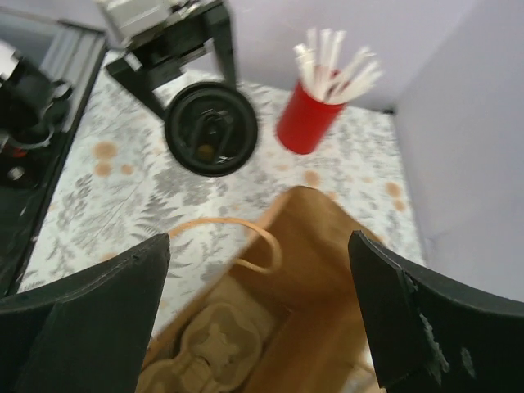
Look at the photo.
side shift to align with the black lid located at (x=211, y=126) (mm): left 45
forward reach from fingertips to the black lid located at (x=211, y=126) (mm): 155
